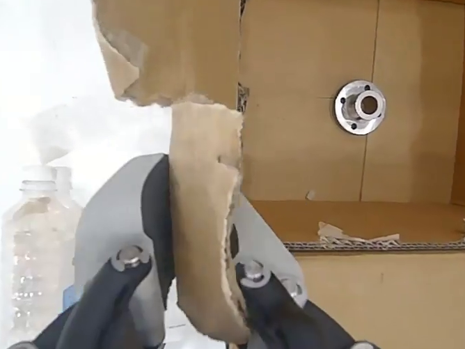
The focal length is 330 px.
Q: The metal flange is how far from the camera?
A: 34cm
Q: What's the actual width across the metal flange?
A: 5cm
